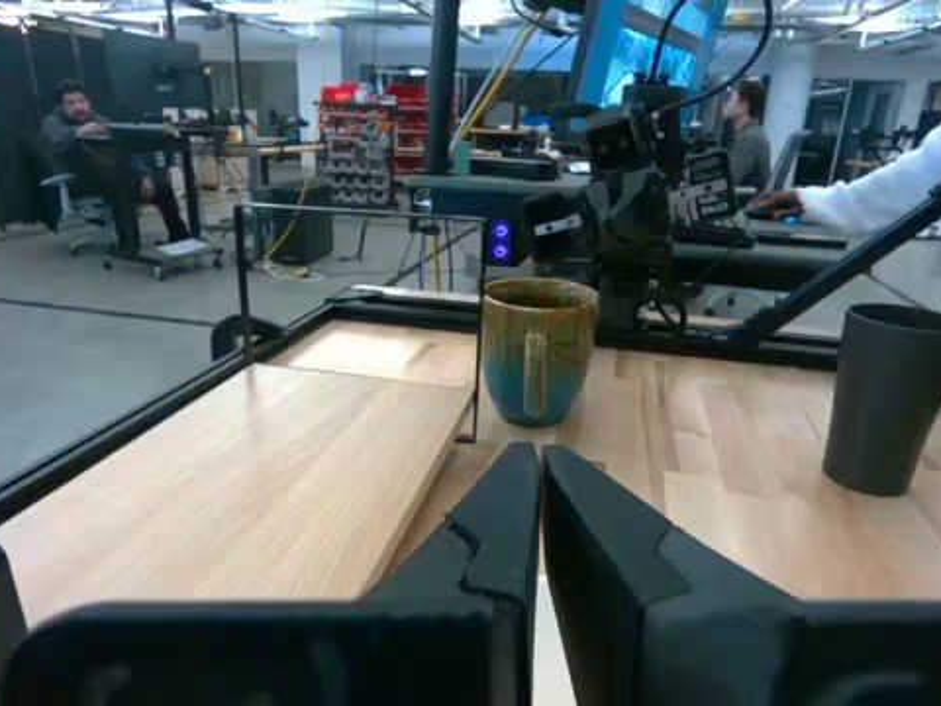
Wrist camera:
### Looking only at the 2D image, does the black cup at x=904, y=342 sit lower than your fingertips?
No.

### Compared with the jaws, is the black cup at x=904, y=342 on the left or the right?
Right.

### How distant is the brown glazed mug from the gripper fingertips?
Roughly 15 in.

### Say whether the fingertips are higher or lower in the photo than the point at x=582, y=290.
Lower.

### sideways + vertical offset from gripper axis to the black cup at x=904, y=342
Right 11 in, down 3 in.

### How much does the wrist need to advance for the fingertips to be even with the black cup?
Roughly 12 in.

